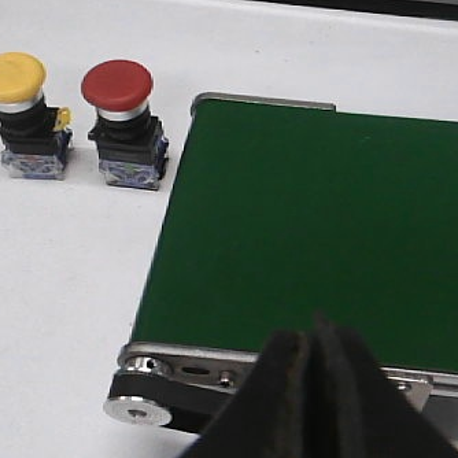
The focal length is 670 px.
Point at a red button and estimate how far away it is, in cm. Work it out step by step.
Position in the image: (117, 85)
Opposite edges: (81, 86), (151, 86)
Size in the image = 151 - 81 = 70 px
Physical size: about 3.7 cm
Depth = focal length * physical size / size in the image = 670 * 3.7 / 70 = 35.4 cm
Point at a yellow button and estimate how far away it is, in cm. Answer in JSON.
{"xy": [7, 77], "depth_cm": 37.0}
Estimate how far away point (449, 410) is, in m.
0.343
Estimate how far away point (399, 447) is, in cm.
7.3
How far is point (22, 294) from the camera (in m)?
0.373
